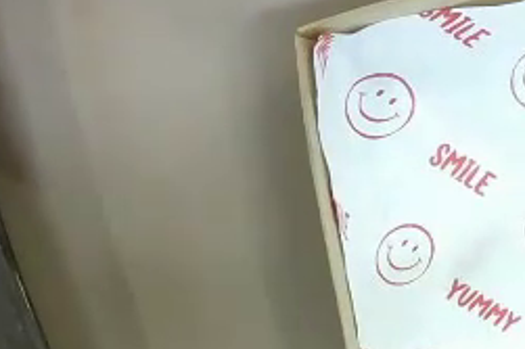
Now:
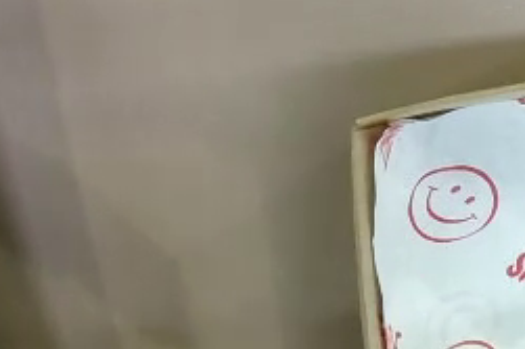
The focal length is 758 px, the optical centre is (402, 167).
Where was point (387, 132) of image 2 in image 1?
[322, 41]
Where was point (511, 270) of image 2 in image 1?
[433, 160]
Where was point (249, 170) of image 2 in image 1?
[218, 96]
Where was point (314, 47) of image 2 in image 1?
out of view
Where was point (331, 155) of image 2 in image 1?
[281, 78]
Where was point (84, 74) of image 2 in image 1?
[83, 31]
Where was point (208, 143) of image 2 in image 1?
[183, 77]
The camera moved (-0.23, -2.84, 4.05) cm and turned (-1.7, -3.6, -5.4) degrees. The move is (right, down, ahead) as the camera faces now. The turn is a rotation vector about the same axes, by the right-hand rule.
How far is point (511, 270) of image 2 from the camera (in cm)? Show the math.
In image 1: (433, 160)
Lens distortion: small
Without the rotation = (433, 160) rotated by (1.7, 3.6, 5.4) degrees = (482, 143)
Parallax in y = 143 − 270 = -127 px
Pixels from centre = 143 − 167 = -24 px
Depth = (focal length × move down − pixels from centre × move ahead) / parallax = (758 × (-2.84) − (-24) × 4.05) / (-127) = (-2152.72 − (-97.2)) / (-127) = -2055.52 / (-127) = 16.2 cm
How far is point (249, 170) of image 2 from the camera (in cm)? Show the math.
In image 1: (218, 96)
Lens distortion: small
Without the rotation = (218, 96) rotated by (1.7, 3.6, 5.4) degrees = (276, 60)
Parallax in y = 60 − 170 = -110 px
Pixels from centre = 60 − 167 = -107 px
Depth = (focal length × move down − pixels from centre × move ahead) / parallax = (758 × (-2.84) − (-107) × 4.05) / (-110) = (-2152.72 − (-433.35)) / (-110) = -1719.37 / (-110) = 15.6 cm
